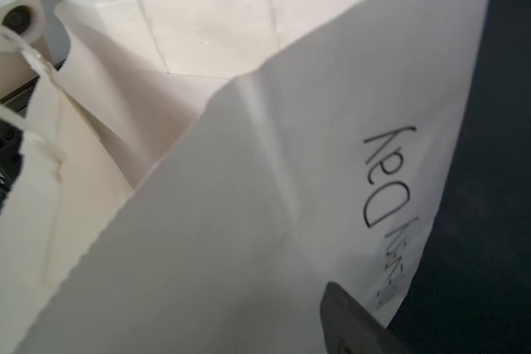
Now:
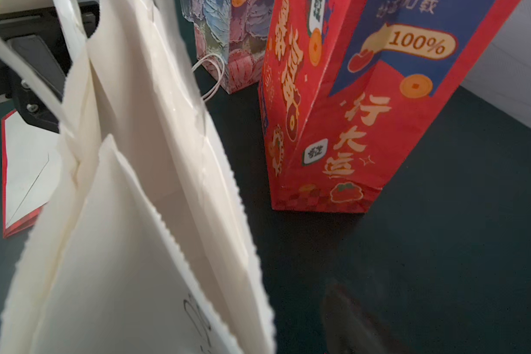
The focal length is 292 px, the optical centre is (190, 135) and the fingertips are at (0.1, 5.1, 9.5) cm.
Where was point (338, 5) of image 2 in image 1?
out of view
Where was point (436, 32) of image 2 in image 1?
out of view
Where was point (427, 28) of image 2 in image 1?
out of view
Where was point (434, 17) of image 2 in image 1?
out of view
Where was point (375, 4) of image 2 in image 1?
out of view
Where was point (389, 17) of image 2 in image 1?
out of view
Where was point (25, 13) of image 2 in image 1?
[20, 89]
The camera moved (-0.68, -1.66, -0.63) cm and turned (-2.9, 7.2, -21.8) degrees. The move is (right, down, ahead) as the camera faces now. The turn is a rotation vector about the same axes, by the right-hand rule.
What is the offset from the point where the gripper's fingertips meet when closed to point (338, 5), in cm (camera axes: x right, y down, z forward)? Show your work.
Same point in image 1: out of view, so can't triangulate
Depth by eye: about 19.0 cm
Right of the camera: about 9.6 cm
Down from the camera: about -7.9 cm
Offset = (right, down, depth) - fingertips = (9.6, -7.9, 19.0) - (0.1, 5.1, 9.5) = (9.5, -13.0, 9.5) cm
Is that point where the fingertips would close? no
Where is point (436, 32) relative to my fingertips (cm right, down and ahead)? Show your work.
Same point in image 1: out of view, so can't triangulate
Depth by eye: about 19.6 cm
Right of the camera: about 16.4 cm
Down from the camera: about -6.4 cm
Offset = (right, down, depth) - fingertips = (16.4, -6.4, 19.6) - (0.1, 5.1, 9.5) = (16.3, -11.5, 10.1) cm
Is that point where the fingertips would close? no
